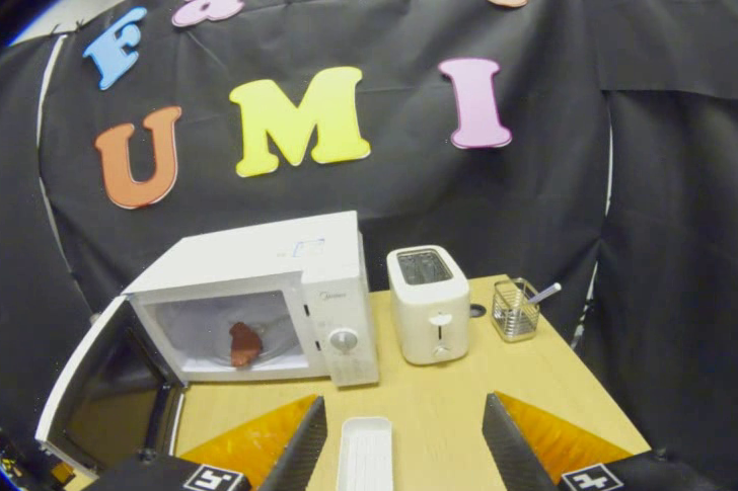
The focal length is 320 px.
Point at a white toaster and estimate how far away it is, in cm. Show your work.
Position in the image: (429, 303)
Edge pixels: (396, 309), (470, 298)
Span in pixels = sqrt((470 - 396)**2 + (309 - 298)**2) = 75 px
Actual span ~ 12.2 cm
Distance = focal length * actual span / span in pixels = 320 * 12.2 / 75 = 52.1 cm
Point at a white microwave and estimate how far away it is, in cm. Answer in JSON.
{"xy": [309, 272], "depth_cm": 42.4}
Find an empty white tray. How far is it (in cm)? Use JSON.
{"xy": [366, 460], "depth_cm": 37.4}
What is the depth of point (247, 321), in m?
0.642
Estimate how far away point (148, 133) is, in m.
0.623
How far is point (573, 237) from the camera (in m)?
0.889
